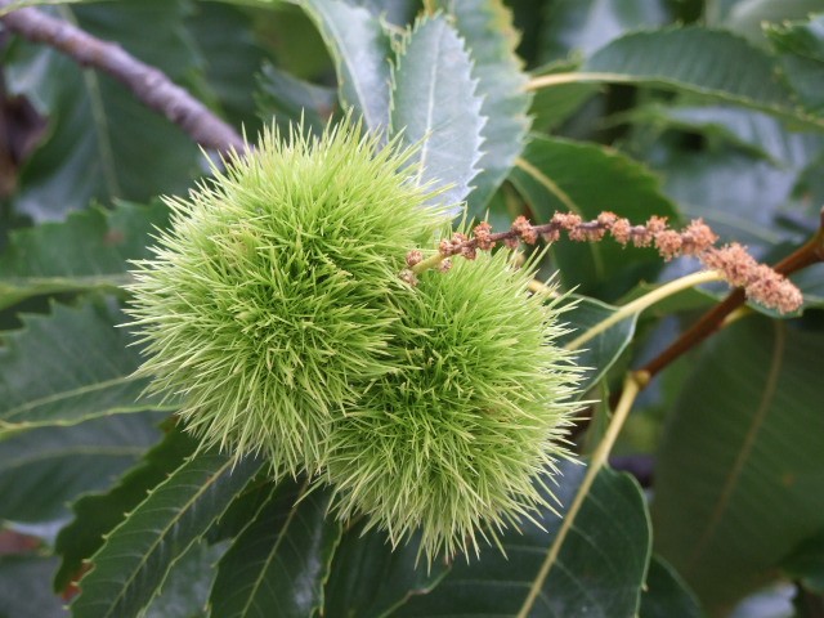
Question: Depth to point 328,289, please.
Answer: ~22.1 cm

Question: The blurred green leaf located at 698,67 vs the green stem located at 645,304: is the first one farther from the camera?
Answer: yep

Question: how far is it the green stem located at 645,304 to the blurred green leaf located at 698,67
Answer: ~7.9 cm

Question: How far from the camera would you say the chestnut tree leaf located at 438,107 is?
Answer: ~27.1 cm

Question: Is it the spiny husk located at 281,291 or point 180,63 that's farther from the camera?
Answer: point 180,63

